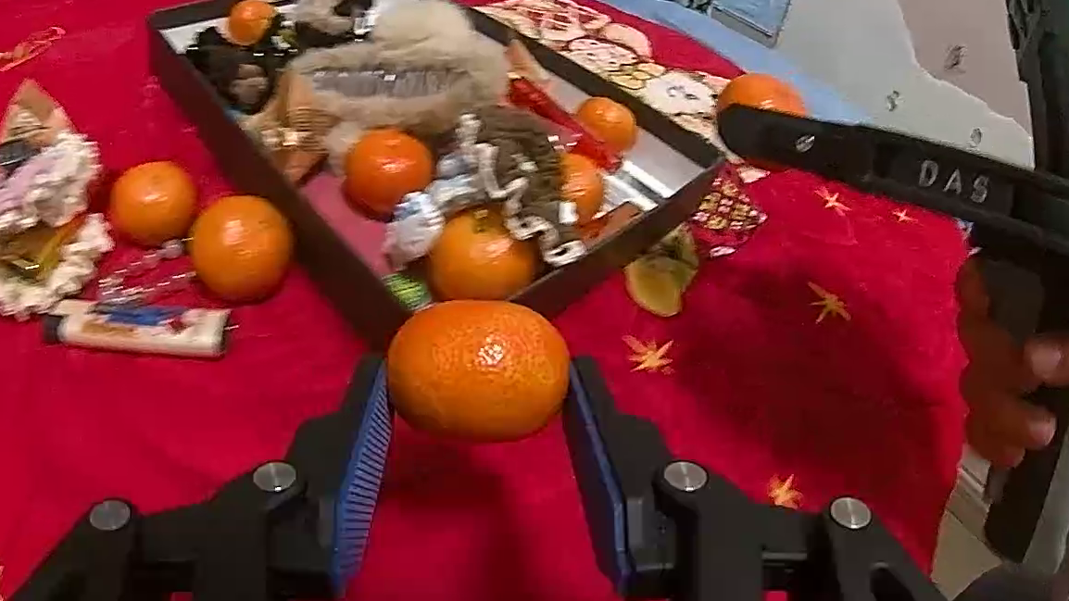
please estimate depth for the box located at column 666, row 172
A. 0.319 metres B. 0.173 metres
A.
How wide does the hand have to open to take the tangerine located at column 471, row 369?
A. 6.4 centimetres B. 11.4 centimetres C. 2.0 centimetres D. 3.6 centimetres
D.
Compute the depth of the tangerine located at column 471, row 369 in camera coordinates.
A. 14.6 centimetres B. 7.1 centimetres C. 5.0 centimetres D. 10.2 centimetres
D.
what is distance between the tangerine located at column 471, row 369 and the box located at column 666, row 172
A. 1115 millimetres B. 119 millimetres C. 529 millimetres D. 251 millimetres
D.
